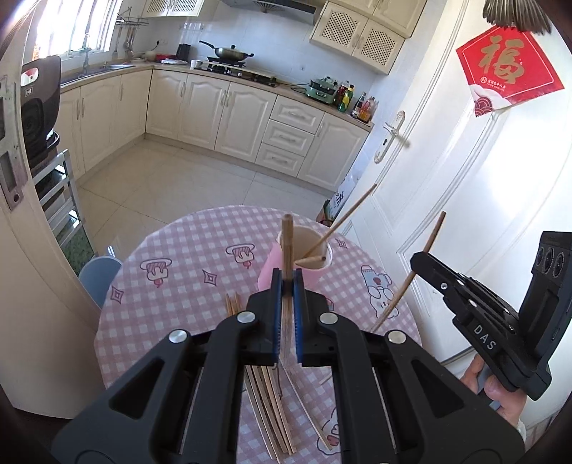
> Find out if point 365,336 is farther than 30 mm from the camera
Yes.
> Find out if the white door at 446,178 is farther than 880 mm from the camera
No.
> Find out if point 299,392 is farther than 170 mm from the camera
Yes.
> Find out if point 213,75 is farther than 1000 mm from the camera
Yes.
